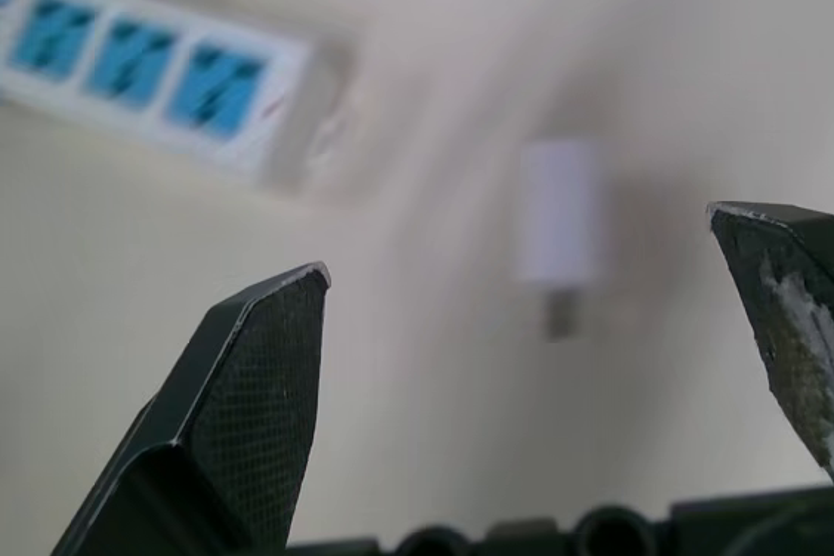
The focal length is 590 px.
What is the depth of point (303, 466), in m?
0.09
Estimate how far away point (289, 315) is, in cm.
8.9
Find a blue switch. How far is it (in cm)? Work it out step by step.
Position in the image: (212, 102)
Endpoints: (202, 130), (230, 52)
Size in the image = sqrt((230 - 202)**2 + (130 - 52)**2) = 83 px
Real size ~ 2.9 cm
Distance = focal length * real size / size in the image = 590 * 2.9 / 83 = 20.6 cm
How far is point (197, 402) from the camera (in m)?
0.06
